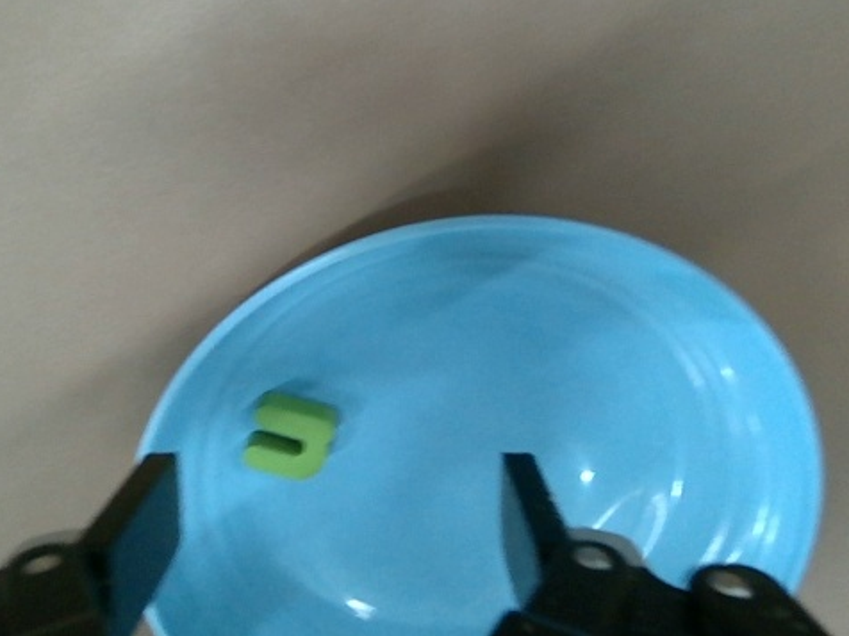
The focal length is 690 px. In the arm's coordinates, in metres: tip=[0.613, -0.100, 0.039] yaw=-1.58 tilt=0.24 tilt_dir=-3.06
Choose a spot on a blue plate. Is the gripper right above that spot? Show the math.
Blue plate: at (610, 371)
Spot straight below the gripper: (345, 386)
Offset right in the image: about 0.078 m
Offset up in the image: about 0.004 m
Image right, in the arm's axes = (cos(yaw), sin(yaw)) = (cos(-1.58), sin(-1.58)) = (-0.009, -1.000)
Image up, in the arm's axes = (-sin(yaw), cos(yaw)) = (1.000, -0.009)
Move = offset right * image right + offset up * image up = 0.078 * (-0.009, -1.000) + 0.004 * (1.000, -0.009) = (0.003, -0.078) m
Target = tip + move = (0.613, -0.100) + (0.003, -0.078) = (0.616, -0.178) m
Length of the move = sqrt(0.003^2 + (-0.078)^2) = 0.078 m
Lined up (within 0.02 m)? 0.078 >= 0.02, so no
